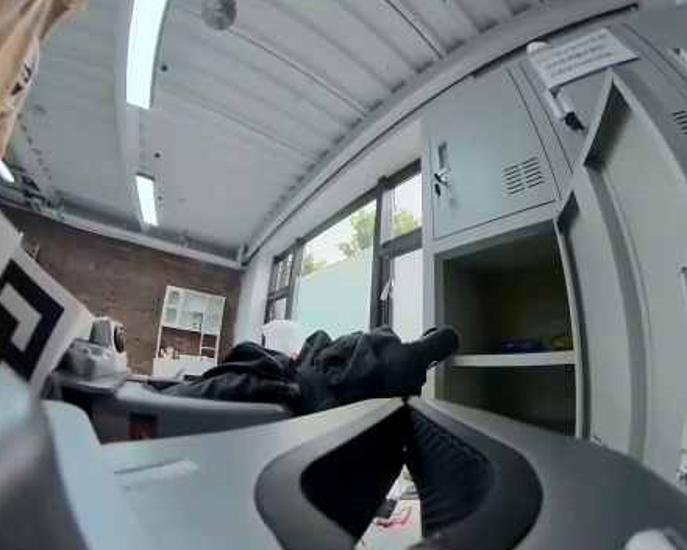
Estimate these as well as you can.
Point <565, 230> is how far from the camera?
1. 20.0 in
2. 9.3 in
2.

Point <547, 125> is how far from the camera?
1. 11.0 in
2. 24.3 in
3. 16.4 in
1.

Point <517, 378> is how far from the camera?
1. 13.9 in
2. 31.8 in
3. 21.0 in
3.

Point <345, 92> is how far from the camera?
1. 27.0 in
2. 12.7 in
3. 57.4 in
3.

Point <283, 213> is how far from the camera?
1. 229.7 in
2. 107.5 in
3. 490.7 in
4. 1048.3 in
2.

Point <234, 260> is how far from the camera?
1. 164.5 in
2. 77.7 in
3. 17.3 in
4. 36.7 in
1.

